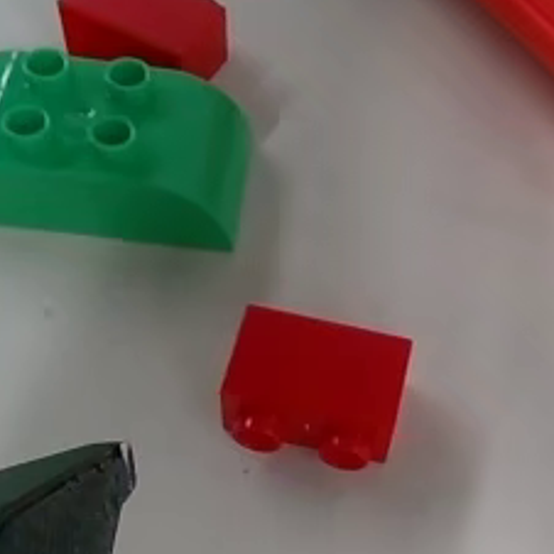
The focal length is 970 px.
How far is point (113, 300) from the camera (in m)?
0.200
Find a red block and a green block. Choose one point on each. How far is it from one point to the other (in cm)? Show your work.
Red block: pixel (307, 383), depth ≈ 17.5 cm
Green block: pixel (57, 143), depth ≈ 18.7 cm
Gap across the image ≈ 6.9 cm
Depth gap = 18.7 − 17.5 = 1.2 cm
Straight-line distance = √(gap across the image² + depth gap²) = √(6.9² + 1.2²) = 7.0 cm
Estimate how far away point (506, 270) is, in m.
0.213
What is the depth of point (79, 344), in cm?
19.4
